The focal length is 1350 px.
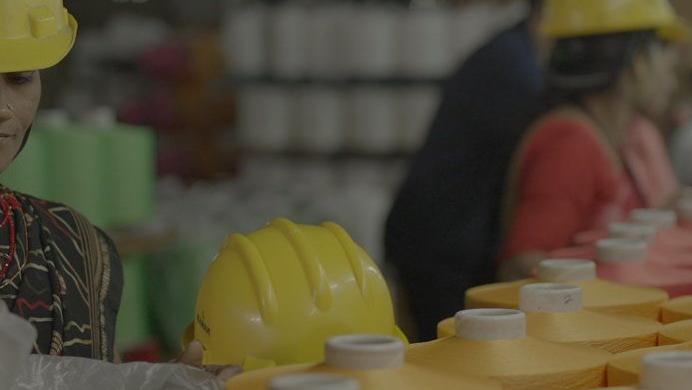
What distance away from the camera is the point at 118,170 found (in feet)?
16.9

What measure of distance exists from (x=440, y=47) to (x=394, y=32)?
0.90ft

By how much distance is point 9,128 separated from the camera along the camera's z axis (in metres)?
1.81

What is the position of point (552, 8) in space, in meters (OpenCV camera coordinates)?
(0.62, -0.56, 4.06)

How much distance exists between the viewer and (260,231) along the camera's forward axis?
1.91 m

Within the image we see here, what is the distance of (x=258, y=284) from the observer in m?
1.79

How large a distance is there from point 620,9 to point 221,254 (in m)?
2.36

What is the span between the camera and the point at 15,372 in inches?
58.4

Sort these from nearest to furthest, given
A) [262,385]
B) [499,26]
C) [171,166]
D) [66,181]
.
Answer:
[262,385] < [66,181] < [499,26] < [171,166]

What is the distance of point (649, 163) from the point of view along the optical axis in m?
4.95

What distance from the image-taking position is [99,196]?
16.6ft

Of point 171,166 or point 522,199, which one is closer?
point 522,199

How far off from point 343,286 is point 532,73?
2.54m

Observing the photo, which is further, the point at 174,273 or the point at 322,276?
the point at 174,273

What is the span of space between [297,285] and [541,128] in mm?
2037

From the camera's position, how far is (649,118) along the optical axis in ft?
22.6

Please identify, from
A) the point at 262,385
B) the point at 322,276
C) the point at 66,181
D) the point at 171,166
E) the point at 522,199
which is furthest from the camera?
the point at 171,166

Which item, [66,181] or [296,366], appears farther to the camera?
[66,181]

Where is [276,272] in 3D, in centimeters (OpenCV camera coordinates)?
(-9, 10, 181)

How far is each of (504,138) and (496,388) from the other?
2887 mm

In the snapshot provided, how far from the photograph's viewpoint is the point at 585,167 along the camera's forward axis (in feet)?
11.9

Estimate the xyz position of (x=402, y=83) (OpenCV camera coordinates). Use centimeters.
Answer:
(31, -60, 736)

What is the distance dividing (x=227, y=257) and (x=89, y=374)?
0.34 meters
